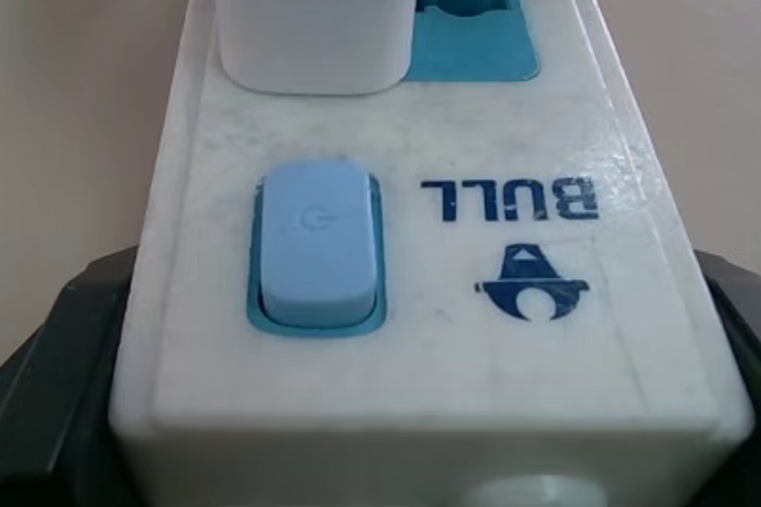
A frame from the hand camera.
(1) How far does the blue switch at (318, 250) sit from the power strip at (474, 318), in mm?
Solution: 16 mm
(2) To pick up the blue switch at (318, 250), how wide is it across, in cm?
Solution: 1.1 cm
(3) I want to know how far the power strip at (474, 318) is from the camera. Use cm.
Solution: 7.1 cm
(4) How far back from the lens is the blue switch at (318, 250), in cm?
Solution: 7.3 cm
